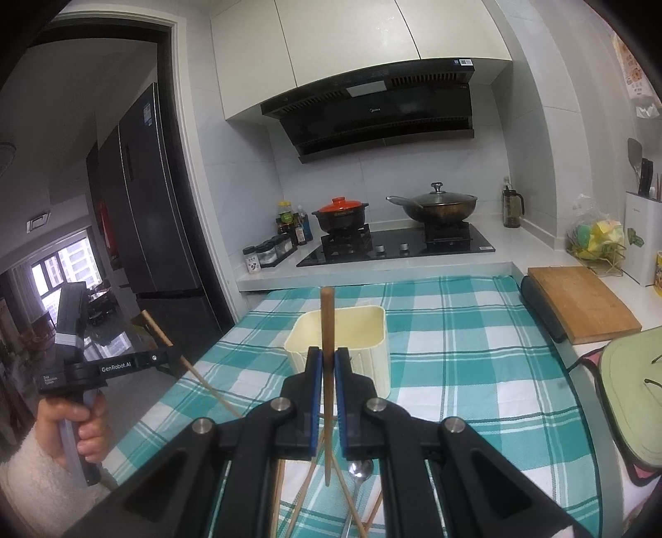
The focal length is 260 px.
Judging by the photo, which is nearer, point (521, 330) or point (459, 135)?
point (521, 330)

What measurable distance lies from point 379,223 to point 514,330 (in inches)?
37.18

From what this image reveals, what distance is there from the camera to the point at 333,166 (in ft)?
4.034

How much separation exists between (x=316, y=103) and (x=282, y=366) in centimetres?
101.5

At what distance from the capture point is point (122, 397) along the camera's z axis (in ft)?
5.014

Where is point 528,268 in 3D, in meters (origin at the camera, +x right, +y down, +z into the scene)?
(0.525, -0.047, 0.508)

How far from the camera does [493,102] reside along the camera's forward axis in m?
0.790

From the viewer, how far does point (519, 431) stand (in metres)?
0.241

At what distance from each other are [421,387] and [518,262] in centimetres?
52.0

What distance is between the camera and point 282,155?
4.210 ft

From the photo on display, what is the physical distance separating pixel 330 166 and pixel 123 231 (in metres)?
1.258

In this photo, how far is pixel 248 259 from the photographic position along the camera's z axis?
1002 millimetres

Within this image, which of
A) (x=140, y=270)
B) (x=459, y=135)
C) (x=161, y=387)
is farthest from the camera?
(x=161, y=387)

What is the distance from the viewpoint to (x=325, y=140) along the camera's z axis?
3.547ft

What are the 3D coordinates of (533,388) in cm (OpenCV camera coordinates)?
(34.7, 17.1, 29.3)

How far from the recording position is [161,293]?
3.897 ft

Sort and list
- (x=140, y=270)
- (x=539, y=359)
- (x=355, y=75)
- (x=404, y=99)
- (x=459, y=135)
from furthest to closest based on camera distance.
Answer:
1. (x=140, y=270)
2. (x=459, y=135)
3. (x=404, y=99)
4. (x=355, y=75)
5. (x=539, y=359)

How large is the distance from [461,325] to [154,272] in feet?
4.557

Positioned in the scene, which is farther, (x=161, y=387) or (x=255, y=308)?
(x=161, y=387)

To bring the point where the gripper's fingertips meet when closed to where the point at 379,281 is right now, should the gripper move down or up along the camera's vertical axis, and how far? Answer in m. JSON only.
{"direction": "up", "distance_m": 0.053}

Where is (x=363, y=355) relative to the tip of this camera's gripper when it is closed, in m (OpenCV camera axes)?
(0.052, 0.061, 0.219)

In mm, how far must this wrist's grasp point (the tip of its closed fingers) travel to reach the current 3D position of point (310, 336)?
344

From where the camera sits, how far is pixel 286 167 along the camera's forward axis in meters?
1.304

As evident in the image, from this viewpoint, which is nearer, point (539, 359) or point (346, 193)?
point (539, 359)

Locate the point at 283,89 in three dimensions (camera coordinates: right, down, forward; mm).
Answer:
(-170, -785, 778)

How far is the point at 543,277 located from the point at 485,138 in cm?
86.0

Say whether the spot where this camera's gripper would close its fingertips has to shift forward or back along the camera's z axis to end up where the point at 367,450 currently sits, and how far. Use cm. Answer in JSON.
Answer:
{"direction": "back", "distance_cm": 6.9}
